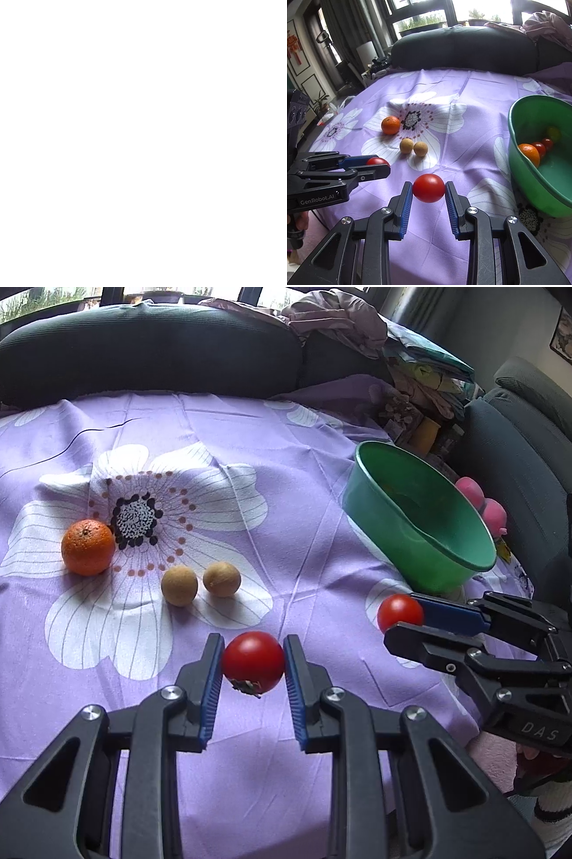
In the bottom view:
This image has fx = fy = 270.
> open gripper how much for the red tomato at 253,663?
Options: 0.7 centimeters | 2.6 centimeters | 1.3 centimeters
2.6 centimeters
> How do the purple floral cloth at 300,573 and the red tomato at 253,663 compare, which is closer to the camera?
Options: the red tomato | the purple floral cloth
the red tomato
